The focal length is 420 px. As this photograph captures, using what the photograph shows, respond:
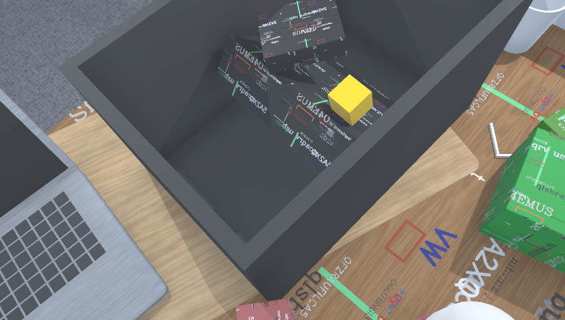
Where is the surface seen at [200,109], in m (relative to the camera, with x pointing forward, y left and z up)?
(0.566, 0.110, 0.069)

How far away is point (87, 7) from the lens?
1.86 m

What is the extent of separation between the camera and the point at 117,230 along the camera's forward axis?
534 mm

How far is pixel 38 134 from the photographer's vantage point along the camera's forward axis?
20.99 inches

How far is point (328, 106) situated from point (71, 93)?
1510mm

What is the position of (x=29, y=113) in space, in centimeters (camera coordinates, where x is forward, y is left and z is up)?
(163.1, 98.3, 18.3)

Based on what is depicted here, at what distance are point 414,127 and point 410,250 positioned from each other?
181mm

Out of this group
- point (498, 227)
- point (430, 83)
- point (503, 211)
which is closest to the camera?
point (430, 83)

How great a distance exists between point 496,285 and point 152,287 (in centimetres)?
40.3

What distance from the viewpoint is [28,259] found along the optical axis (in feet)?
1.72

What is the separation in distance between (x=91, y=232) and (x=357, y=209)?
0.34 metres

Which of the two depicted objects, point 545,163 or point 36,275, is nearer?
point 545,163

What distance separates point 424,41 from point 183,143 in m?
0.35

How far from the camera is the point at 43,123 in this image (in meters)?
1.61

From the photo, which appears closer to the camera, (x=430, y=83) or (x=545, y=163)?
(x=430, y=83)

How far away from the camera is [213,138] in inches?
23.33

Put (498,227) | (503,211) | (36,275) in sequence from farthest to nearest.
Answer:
(36,275), (498,227), (503,211)

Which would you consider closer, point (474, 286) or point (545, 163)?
point (545, 163)

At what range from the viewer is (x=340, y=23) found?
0.44 m

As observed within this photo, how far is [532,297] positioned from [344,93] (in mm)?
319

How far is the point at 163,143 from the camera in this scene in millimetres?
555

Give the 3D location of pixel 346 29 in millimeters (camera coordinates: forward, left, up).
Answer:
(655, -100, 204)

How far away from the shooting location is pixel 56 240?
0.53 metres
